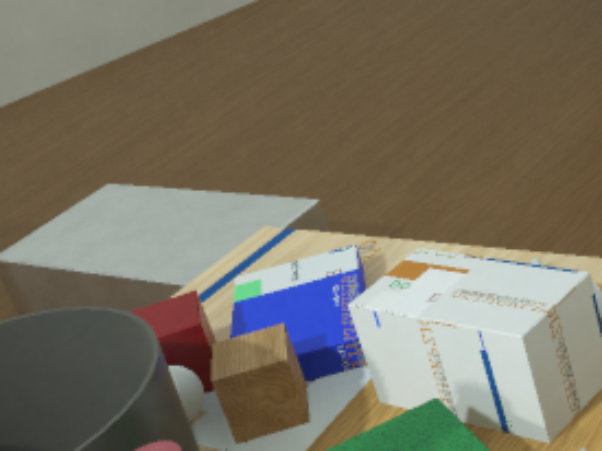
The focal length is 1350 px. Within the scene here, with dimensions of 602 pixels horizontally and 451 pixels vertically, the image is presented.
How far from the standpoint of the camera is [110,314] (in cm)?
81.3

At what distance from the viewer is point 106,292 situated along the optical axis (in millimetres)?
2348

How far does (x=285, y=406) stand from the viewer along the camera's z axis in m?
0.85

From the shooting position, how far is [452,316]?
76.8 centimetres

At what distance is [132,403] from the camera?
2.310 feet

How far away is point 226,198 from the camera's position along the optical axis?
8.078ft

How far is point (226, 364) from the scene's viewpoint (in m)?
0.86

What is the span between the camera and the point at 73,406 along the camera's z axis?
2.833 feet
